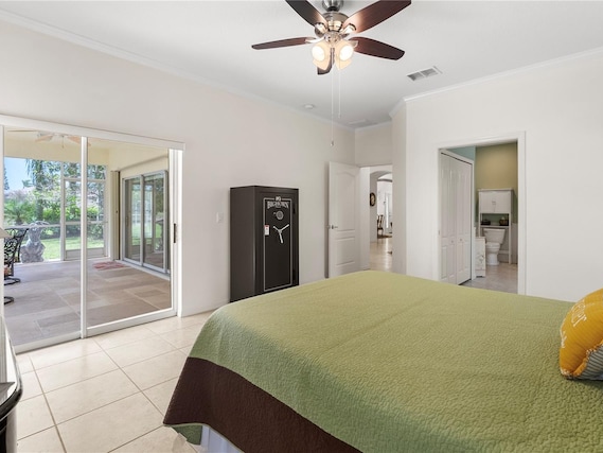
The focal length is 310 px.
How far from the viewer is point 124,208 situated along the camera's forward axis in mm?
5186

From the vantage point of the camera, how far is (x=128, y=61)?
3.24 metres

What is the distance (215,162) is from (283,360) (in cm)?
318

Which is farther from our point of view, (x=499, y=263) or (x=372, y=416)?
(x=499, y=263)

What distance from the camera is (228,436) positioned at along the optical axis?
1.43 meters

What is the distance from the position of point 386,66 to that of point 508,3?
1.24 meters

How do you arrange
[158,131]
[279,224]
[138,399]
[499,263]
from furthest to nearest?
[499,263]
[279,224]
[158,131]
[138,399]

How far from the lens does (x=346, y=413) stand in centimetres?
97

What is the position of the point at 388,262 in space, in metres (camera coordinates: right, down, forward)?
(2.14, 0.89, 7.63)

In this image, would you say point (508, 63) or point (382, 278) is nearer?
point (382, 278)

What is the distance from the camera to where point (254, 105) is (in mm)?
4335

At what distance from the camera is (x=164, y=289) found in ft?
15.5

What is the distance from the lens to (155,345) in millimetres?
2964

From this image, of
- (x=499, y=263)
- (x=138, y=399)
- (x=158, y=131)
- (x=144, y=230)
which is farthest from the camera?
(x=499, y=263)

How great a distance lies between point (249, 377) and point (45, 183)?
3.04 meters

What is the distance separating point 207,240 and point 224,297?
31.1 inches

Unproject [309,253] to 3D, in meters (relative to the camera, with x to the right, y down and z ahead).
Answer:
(0.14, 0.43, 5.12)

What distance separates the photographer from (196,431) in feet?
5.33

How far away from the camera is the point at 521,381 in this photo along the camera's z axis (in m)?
0.96

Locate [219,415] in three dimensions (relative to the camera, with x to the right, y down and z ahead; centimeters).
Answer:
(-38, 89, 149)

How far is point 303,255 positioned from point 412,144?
2.31 metres

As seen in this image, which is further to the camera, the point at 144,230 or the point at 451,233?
the point at 144,230

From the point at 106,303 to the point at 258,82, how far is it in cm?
335
